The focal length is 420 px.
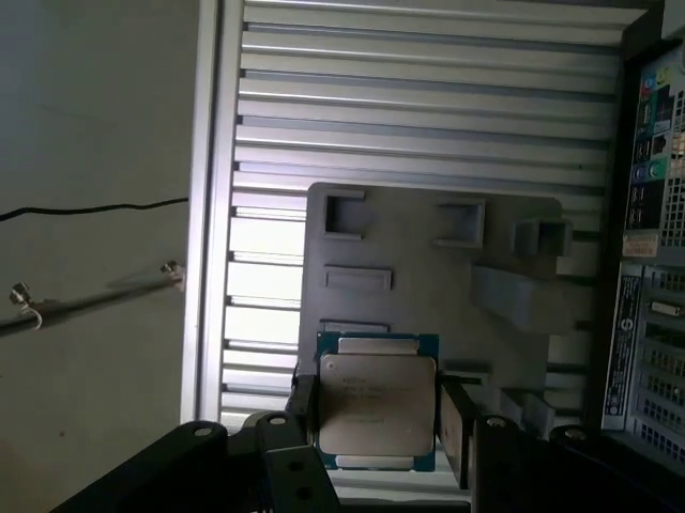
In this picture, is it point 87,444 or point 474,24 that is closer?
point 474,24

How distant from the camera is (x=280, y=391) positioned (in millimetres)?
379

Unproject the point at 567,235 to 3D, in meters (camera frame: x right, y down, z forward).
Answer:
(0.172, -0.020, 0.322)

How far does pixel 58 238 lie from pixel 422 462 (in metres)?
1.36

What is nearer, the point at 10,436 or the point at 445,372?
the point at 445,372

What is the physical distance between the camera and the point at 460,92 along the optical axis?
0.36 m

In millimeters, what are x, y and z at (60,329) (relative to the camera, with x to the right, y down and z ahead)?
(-820, 197, 1212)

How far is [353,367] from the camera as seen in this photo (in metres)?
0.16

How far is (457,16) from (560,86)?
10.6 cm

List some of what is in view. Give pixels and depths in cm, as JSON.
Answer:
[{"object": "gripped chip", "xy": [378, 402], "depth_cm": 15.6}]

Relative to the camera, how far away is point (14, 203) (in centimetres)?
120.4

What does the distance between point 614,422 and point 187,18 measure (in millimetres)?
1320

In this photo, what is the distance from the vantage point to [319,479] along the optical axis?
0.09 m

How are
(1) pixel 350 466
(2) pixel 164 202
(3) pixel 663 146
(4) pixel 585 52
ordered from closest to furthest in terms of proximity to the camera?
(1) pixel 350 466 < (3) pixel 663 146 < (4) pixel 585 52 < (2) pixel 164 202

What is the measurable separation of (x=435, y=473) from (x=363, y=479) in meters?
0.07

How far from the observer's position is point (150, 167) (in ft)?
3.89

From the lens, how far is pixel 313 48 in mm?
361

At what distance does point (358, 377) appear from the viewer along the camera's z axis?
6.14 inches
